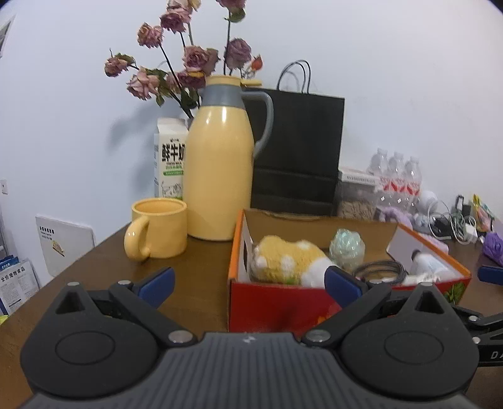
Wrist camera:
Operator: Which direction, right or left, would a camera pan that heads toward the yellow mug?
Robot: left
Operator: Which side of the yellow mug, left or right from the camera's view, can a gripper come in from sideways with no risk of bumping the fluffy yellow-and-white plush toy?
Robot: left
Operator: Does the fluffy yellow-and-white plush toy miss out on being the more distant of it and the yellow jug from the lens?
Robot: yes
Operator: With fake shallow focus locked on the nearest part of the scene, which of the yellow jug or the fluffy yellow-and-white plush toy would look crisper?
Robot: the fluffy yellow-and-white plush toy
